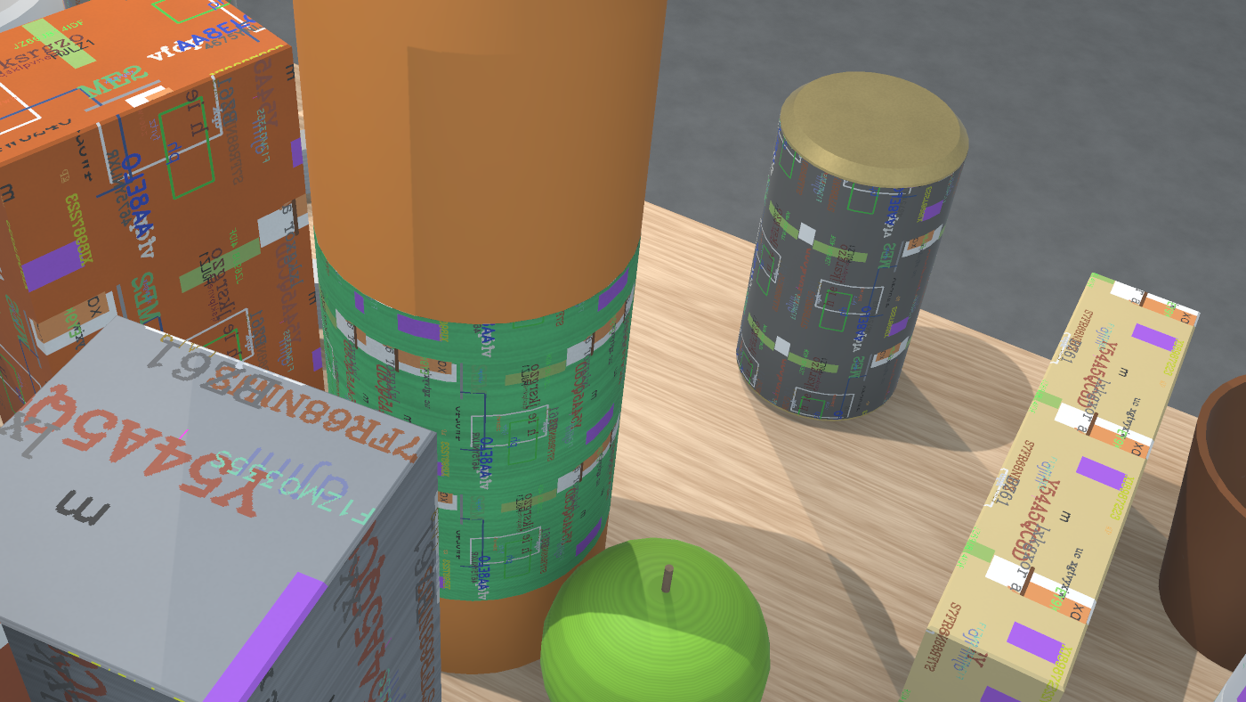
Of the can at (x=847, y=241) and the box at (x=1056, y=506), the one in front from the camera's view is the box.
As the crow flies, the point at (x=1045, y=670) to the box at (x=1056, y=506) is 6 centimetres.
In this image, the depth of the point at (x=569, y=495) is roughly 41 centimetres.
